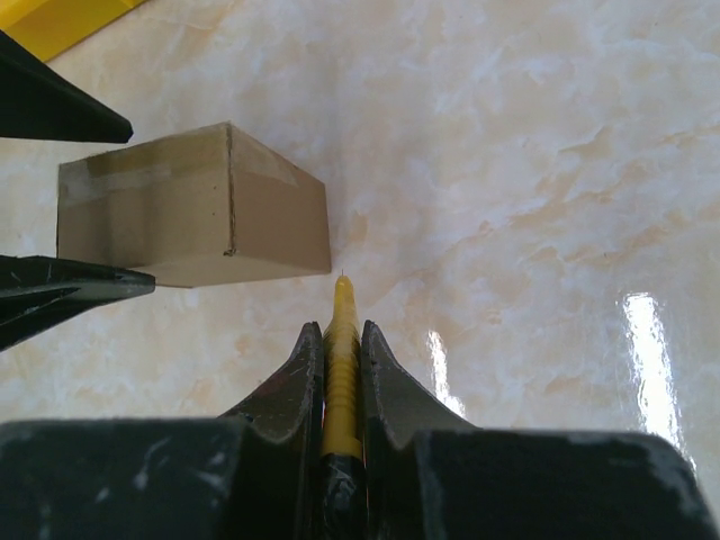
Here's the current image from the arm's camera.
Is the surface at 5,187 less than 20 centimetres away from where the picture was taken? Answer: no
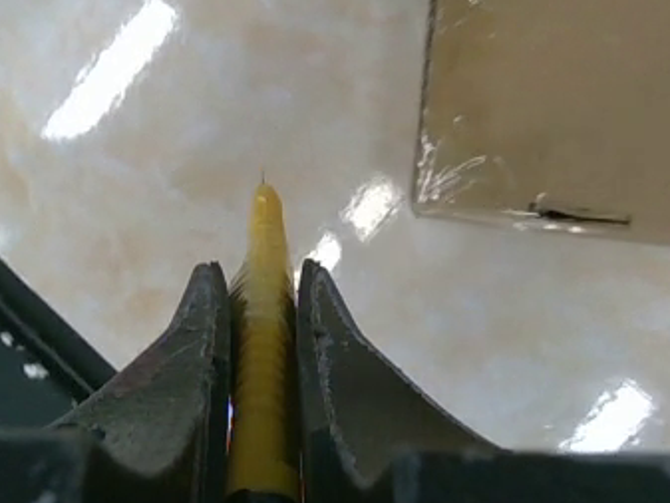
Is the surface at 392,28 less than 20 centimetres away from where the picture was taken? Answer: no
